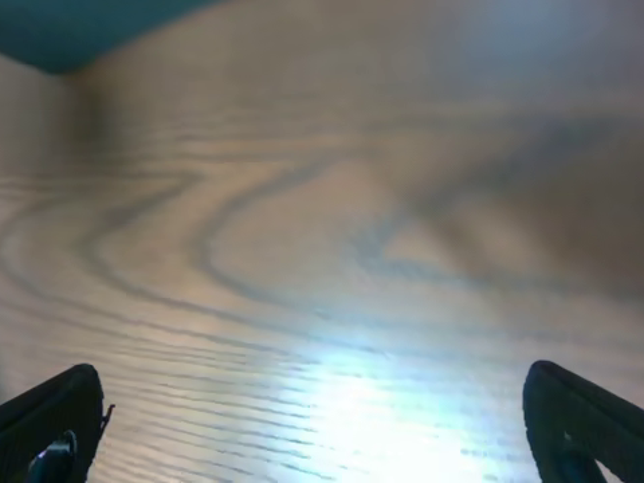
**Report the depth value at the spot seen at x=57, y=31.**
25.1cm

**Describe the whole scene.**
A brown surface with dark, curving wood grain fills most of the slightly blurry view, with a bright bluish-white glare near the bottom. Two black gripper fingers reach in from the lower left and lower right corners. Part of a dark teal object shows at the top left, and there is nothing between the fingers.

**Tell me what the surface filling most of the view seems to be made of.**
It seems to be made of wood, or a material with a wood-grain finish.

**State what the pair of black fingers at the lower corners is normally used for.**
They are normally used for gripping and picking up objects.

**Report the depth value at the spot at x=518, y=384.**
17.0cm

